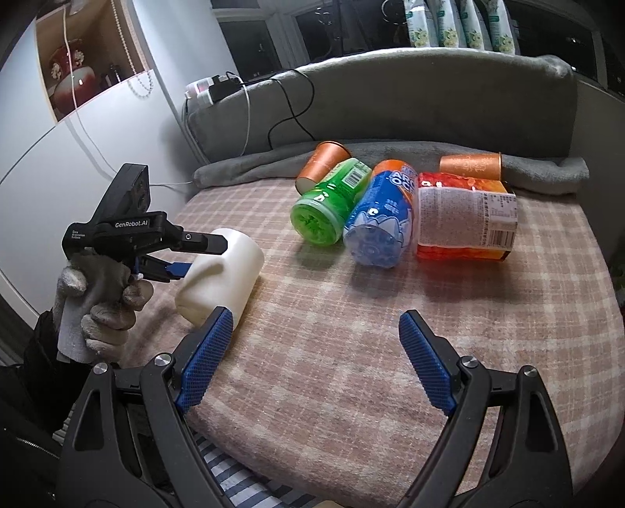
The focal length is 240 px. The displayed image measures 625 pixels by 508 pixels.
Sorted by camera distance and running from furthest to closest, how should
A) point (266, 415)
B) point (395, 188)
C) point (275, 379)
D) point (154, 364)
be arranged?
point (395, 188) → point (275, 379) → point (266, 415) → point (154, 364)

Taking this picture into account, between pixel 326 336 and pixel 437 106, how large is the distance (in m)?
0.357

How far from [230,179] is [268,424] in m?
0.504

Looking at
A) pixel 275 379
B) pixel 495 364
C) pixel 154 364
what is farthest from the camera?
pixel 275 379

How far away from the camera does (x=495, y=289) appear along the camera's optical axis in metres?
0.181

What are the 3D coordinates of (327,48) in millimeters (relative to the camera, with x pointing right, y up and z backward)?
(67, 973, -886)

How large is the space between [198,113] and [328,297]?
55.3 cm

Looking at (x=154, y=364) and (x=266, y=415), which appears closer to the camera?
(x=154, y=364)

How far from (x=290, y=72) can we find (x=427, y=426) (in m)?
0.513

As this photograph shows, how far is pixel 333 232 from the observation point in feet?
0.872

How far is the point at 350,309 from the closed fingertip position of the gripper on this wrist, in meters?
0.100

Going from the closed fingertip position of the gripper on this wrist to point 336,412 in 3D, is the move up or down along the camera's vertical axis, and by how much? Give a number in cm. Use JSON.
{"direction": "down", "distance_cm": 9.1}

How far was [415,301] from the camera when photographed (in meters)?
0.206

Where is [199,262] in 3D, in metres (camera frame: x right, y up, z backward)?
(-0.115, -0.016, -0.224)

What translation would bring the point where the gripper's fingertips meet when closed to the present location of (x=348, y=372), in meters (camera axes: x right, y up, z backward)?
(0.027, -0.066, -0.047)

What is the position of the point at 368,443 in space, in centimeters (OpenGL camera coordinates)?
(3.9, -14.3, -12.8)

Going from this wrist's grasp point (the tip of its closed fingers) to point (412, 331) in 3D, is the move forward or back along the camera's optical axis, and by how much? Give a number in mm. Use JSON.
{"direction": "back", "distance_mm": 29}

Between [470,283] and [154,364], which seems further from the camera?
[470,283]

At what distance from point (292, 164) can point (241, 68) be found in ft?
2.362

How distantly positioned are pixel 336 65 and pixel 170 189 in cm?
52.3

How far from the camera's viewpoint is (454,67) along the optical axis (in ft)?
0.752

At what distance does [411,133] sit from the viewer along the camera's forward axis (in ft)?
1.133

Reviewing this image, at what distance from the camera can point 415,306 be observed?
0.201m

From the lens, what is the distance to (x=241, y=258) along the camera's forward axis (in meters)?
0.238

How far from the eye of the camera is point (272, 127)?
449mm

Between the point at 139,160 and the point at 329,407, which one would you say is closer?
the point at 329,407

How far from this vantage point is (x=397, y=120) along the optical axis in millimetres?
339
